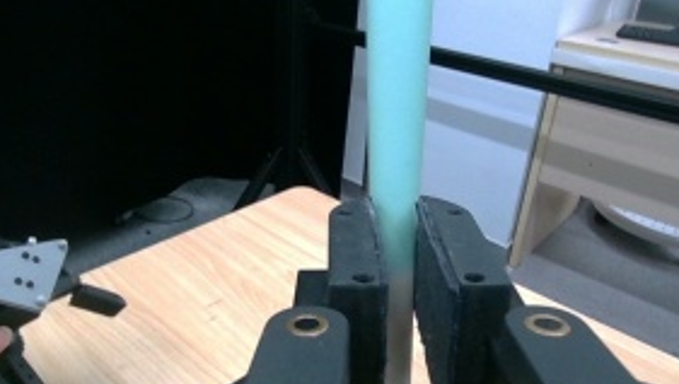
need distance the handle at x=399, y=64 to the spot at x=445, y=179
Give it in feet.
about 5.5 ft

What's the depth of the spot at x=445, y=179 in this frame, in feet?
about 5.7 ft

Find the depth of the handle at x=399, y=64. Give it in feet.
about 0.3 ft

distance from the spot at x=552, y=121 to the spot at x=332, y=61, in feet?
about 2.2 ft

